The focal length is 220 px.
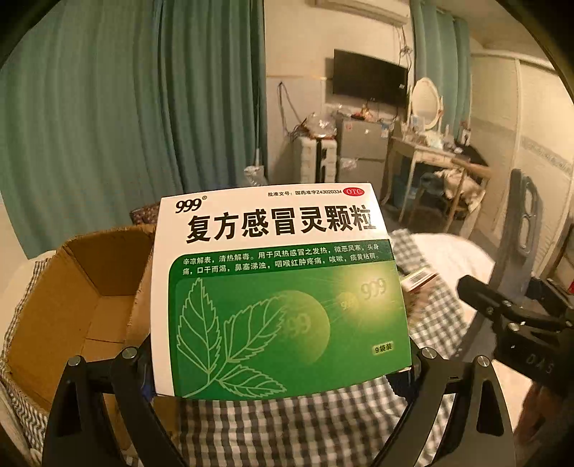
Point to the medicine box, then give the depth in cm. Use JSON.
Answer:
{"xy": [280, 294], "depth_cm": 7.3}

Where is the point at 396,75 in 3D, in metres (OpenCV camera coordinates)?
(1.010, -1.447, 1.257)

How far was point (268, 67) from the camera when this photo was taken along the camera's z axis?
129.3cm

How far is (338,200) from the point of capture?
0.292 ft

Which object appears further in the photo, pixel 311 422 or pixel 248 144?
pixel 248 144

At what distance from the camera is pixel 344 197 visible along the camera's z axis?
90 millimetres

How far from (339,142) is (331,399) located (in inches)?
59.00

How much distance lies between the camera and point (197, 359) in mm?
63

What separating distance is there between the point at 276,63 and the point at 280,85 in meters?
0.20

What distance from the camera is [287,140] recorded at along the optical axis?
1644 millimetres

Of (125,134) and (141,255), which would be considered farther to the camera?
(125,134)

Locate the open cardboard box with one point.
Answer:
[89, 298]

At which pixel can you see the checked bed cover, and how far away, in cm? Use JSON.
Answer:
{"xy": [287, 423], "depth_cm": 19.0}

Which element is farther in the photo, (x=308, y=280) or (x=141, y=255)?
(x=141, y=255)

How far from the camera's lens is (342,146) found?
1.36m

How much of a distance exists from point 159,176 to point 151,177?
0.286 feet

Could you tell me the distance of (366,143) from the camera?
136.1 cm

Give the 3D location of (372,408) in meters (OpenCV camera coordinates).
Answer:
(0.112, 0.194, 0.193)

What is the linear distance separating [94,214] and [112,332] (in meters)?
0.96

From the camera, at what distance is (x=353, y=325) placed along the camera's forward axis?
0.07 meters
